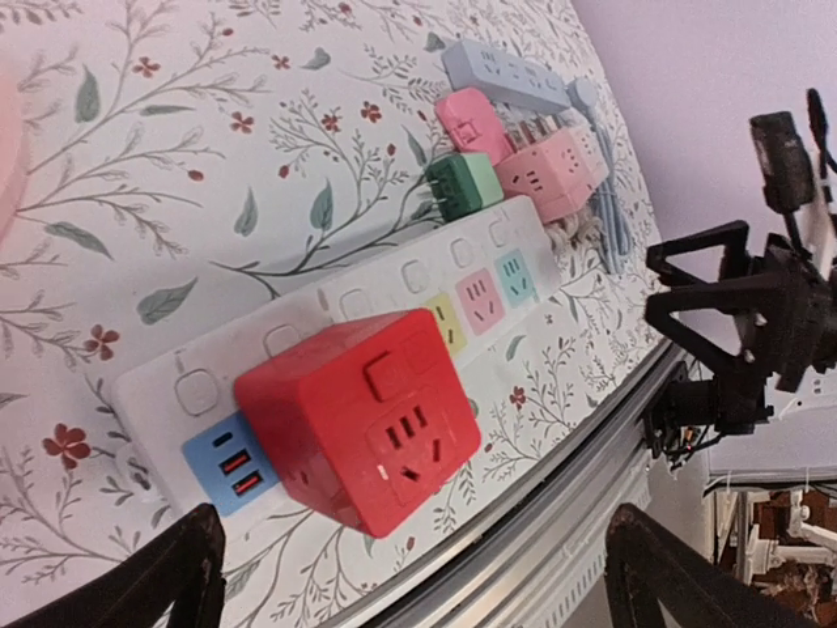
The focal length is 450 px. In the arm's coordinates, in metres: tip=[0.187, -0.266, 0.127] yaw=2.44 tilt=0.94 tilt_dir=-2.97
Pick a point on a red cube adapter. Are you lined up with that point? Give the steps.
Red cube adapter: at (361, 419)
Going straight down, the gripper lands at: (258, 480)
Offset right in the image ≈ 0.008 m
Offset up in the image ≈ 0.028 m
Image right, in the arm's axes = (cos(yaw), sin(yaw)) = (cos(2.44), sin(2.44)) = (-0.764, 0.645)
Image up, in the arm's axes = (-sin(yaw), cos(yaw)) = (-0.645, -0.764)
Move = offset right × image right + offset up × image up = 0.008 × (-0.764, 0.645) + 0.028 × (-0.645, -0.764) = (-0.024, -0.016) m
Goal = tip + move = (0.187, -0.266) + (-0.024, -0.016) = (0.163, -0.282) m
Length of the move = √((-0.024)² + (-0.016)²) = 0.029 m
Lined up (within 0.02 m)? 0.029 ≥ 0.02, so no
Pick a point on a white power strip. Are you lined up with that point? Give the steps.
White power strip: at (480, 271)
Going straight down, the gripper lands at: (258, 480)
Offset right in the image ≈ 0.132 m
Offset up in the image ≈ 0.114 m
Image right, in the arm's axes = (cos(yaw), sin(yaw)) = (cos(2.44), sin(2.44)) = (-0.764, 0.645)
Image up, in the arm's axes = (-sin(yaw), cos(yaw)) = (-0.645, -0.764)
Move = offset right × image right + offset up × image up = 0.132 × (-0.764, 0.645) + 0.114 × (-0.645, -0.764) = (-0.174, -0.002) m
Goal = tip + move = (0.187, -0.266) + (-0.174, -0.002) = (0.013, -0.268) m
Length of the move = √((-0.174)² + (-0.002)²) = 0.174 m
Lined up (within 0.02 m)? 0.174 ≥ 0.02, so no
